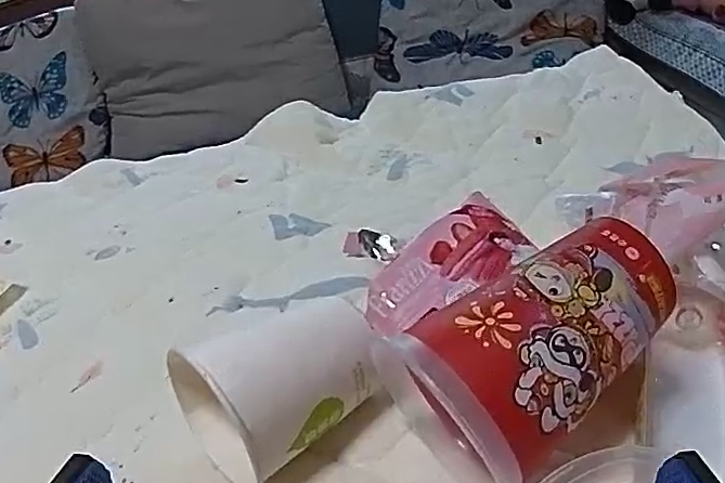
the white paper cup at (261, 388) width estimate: 60 mm
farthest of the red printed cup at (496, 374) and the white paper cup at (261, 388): The white paper cup
